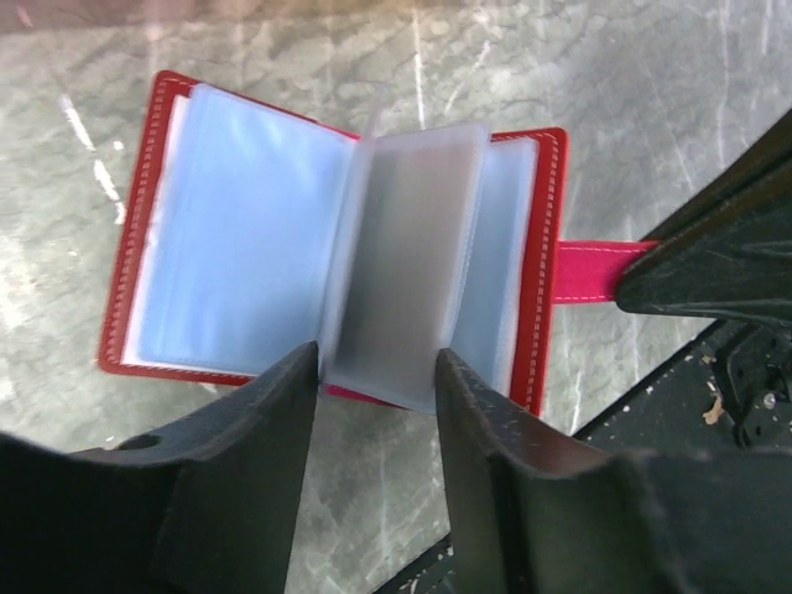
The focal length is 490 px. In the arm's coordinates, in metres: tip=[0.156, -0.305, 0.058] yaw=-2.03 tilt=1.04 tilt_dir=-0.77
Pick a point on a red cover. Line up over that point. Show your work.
Red cover: pixel (168, 83)
Where the gripper would land: (334, 354)
Offset right in the image ≈ -0.060 m
Offset up in the image ≈ 0.093 m
Image right, in the arm's axes = (cos(yaw), sin(yaw)) = (cos(-2.03), sin(-2.03)) = (-0.443, -0.896)
Image up, in the arm's axes = (-sin(yaw), cos(yaw)) = (0.896, -0.443)
Move = offset right · image right + offset up · image up = -0.060 · (-0.443, -0.896) + 0.093 · (0.896, -0.443) = (0.110, 0.013) m
Goal = tip + move = (0.156, -0.305) + (0.110, 0.013) = (0.266, -0.292) m
Distance to move = √(0.110² + 0.013²) = 0.111 m
Already lined up (within 0.02 m)? 0.111 ≥ 0.02, so no
